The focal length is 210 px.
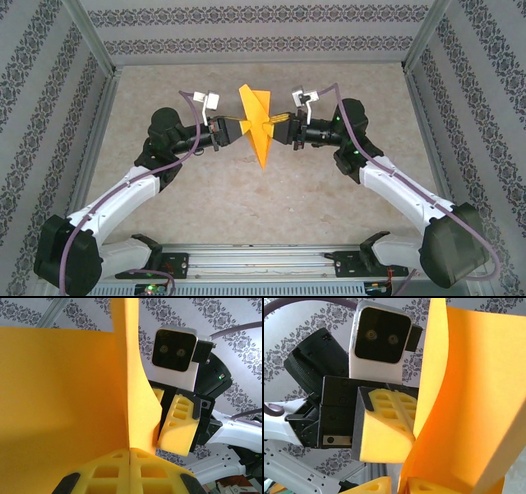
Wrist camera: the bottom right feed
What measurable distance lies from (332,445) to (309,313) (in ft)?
1.854

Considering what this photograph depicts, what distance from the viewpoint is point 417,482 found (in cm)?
8.1

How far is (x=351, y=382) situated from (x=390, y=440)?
0.242 ft

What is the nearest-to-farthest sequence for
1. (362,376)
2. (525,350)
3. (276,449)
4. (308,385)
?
(525,350), (362,376), (308,385), (276,449)

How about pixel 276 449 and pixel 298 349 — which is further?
pixel 276 449

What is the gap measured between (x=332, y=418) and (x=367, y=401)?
52mm

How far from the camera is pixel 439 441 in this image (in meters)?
0.098

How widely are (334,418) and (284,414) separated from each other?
175 mm

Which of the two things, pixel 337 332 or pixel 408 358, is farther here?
pixel 408 358

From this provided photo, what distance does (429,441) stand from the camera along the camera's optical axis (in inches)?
3.82

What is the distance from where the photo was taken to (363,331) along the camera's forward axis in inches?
6.71

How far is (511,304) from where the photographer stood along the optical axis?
697 mm

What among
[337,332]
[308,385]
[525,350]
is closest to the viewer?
[525,350]

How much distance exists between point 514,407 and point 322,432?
15.0 centimetres

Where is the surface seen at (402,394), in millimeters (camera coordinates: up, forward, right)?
(1, 169, 6)

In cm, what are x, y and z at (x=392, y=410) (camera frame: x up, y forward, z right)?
(-1.0, 14.0, -0.2)

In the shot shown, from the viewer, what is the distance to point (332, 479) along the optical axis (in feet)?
1.518

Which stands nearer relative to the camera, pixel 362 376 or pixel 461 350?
pixel 461 350

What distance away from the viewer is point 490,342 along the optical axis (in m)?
0.084

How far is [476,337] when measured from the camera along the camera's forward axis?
0.287 feet

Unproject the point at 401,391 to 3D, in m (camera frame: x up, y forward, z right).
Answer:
(0.003, 0.174, 0.005)

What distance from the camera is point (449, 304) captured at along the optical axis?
67.7 cm
